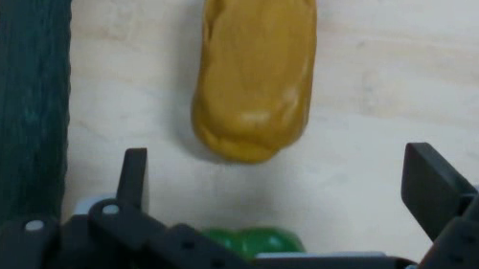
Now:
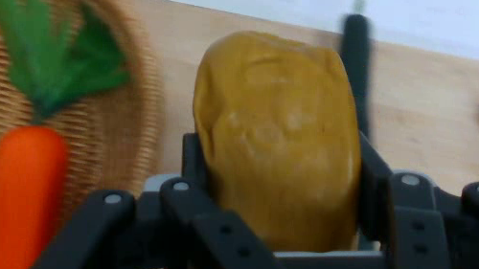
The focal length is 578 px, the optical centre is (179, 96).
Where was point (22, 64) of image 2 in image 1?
out of view
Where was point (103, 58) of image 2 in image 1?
out of view
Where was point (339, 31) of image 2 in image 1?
out of view
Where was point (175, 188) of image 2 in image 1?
on the gripper
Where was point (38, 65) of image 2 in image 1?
out of view
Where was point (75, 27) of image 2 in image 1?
out of view
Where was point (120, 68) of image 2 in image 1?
out of view
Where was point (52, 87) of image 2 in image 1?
out of view
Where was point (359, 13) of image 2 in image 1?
out of view
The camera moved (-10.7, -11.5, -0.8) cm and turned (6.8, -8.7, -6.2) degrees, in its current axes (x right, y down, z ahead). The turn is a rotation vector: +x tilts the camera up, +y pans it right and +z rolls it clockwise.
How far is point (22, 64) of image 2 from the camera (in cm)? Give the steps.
Same point in image 1: out of view, so can't triangulate
Estimated depth: about 37.4 cm
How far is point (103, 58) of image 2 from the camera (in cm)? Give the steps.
Same point in image 1: out of view, so can't triangulate
Estimated depth: about 36.4 cm
